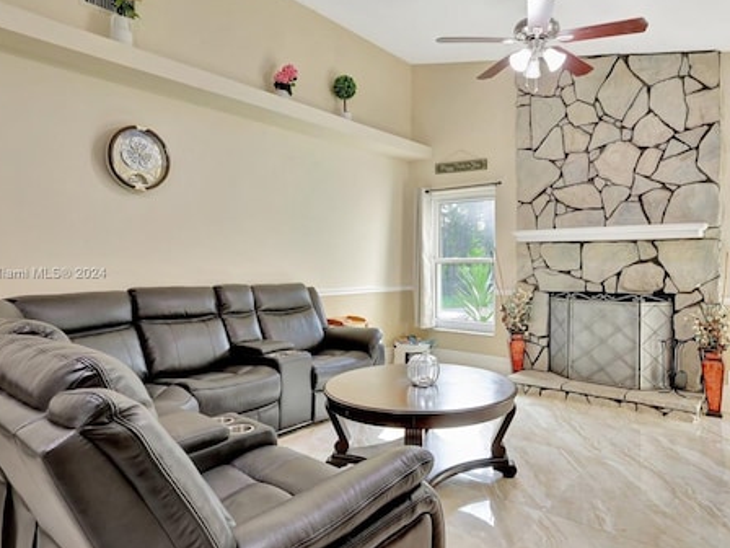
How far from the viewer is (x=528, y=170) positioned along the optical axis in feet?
16.0

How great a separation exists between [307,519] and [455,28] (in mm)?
4359

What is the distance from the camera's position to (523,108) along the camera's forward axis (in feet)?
16.2

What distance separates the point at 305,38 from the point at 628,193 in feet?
10.8

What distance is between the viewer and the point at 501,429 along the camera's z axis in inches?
108

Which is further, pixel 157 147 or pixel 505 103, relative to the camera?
pixel 505 103

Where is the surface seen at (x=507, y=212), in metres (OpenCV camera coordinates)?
(1.52, -0.65, 5.06)

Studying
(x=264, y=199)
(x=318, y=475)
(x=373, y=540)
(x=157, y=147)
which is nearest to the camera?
(x=373, y=540)

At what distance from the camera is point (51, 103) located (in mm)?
3315

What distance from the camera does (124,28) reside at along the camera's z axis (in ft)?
11.2

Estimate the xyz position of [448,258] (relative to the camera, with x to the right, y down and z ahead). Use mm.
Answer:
(997, -182, 5670)

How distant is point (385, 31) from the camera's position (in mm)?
4888

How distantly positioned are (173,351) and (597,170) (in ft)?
12.7

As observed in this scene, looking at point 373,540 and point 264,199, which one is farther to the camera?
point 264,199

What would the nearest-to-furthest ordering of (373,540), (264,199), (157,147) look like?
(373,540) → (157,147) → (264,199)

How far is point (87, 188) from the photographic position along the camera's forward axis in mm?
3488

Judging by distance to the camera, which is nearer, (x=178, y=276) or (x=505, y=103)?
(x=178, y=276)

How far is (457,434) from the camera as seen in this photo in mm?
3388

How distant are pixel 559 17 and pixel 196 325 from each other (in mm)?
3543

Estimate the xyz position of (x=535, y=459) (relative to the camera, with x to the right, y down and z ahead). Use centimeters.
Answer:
(106, 114, 296)

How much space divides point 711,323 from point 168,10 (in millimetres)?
4765

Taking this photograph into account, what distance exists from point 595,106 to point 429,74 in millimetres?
2005

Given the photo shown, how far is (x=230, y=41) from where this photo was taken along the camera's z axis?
414 centimetres
